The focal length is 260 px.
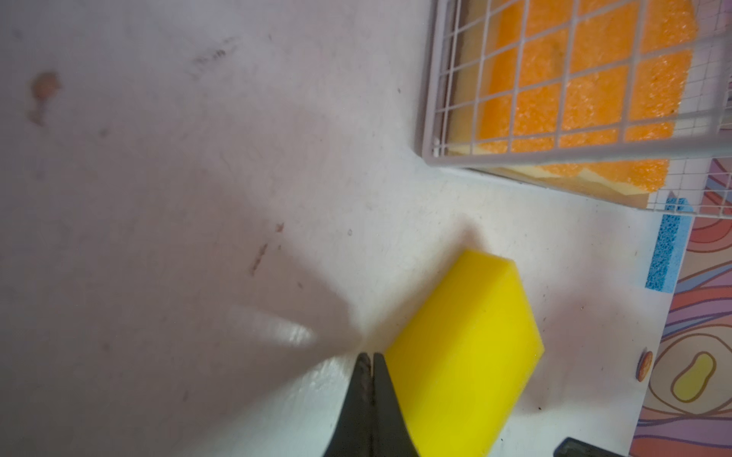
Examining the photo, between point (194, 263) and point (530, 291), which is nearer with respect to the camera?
point (194, 263)

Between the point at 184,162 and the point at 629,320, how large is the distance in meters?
0.49

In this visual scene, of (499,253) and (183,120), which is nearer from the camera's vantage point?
(183,120)

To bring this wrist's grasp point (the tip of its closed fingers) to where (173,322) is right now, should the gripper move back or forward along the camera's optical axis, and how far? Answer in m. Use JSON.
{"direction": "back", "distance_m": 0.022}

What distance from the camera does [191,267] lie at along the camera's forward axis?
0.07m

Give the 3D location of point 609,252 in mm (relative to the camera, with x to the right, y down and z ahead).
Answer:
(241, 27, 256)

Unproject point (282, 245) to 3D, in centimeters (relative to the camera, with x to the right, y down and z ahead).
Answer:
(-2.8, 0.6, 8.5)

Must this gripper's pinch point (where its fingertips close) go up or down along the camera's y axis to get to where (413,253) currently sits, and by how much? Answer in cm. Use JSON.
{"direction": "up", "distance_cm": 3.9}

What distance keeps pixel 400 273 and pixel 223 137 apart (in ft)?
0.27

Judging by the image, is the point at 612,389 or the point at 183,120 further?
the point at 612,389

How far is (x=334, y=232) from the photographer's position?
94 mm

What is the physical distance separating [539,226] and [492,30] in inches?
5.11

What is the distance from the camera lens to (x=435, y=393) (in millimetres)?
99

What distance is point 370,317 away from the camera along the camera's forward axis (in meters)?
0.11

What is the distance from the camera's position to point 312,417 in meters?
0.10

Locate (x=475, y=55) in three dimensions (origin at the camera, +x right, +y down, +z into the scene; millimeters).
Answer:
(38, -55, 90)

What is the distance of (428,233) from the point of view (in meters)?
0.12

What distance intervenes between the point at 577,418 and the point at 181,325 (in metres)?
0.39

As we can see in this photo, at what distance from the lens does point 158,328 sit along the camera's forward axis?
0.07m

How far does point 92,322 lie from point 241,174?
0.05 m

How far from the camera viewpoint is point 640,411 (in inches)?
20.13

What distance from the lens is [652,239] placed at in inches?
13.46

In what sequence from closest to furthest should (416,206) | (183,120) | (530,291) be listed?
(183,120) → (416,206) → (530,291)

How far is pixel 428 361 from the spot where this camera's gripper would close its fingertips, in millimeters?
26

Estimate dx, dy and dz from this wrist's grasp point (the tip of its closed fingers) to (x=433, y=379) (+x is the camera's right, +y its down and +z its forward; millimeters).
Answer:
(26, 5, 5)

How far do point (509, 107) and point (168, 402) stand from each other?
13.1 centimetres

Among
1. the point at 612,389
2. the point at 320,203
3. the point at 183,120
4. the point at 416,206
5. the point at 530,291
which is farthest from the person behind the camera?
the point at 612,389
